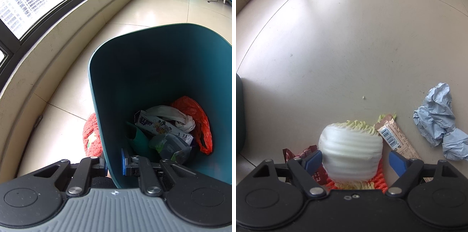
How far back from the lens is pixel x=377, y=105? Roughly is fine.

Around 0.19 m.

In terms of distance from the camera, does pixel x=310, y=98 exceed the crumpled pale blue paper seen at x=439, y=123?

Yes.

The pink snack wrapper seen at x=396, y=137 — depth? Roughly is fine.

0.18 m.

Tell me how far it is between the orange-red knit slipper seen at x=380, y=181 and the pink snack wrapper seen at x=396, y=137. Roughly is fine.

Straight line: 0.07 m.

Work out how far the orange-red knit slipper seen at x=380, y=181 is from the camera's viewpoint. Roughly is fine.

0.17 m.

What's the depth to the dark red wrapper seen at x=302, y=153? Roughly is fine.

0.18 m from the camera.

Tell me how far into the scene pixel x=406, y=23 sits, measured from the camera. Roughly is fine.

0.21 m.

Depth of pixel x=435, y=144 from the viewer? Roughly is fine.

That's 0.17 m.

